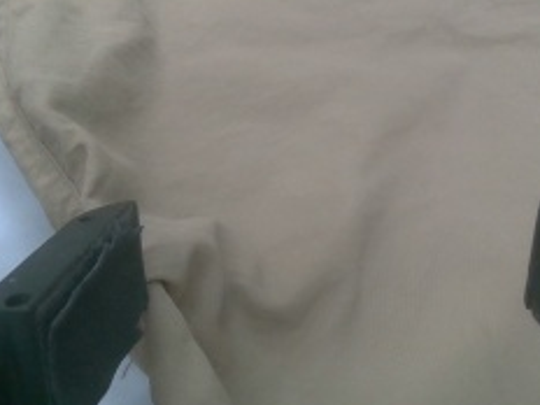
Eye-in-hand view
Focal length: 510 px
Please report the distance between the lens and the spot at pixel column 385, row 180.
Approximately 16.9 centimetres.
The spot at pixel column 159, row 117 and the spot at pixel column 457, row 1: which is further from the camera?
The spot at pixel column 457, row 1.
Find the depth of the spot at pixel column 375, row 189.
Approximately 16.7 centimetres.
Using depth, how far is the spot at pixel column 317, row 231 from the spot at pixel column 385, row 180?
Approximately 3.1 centimetres.
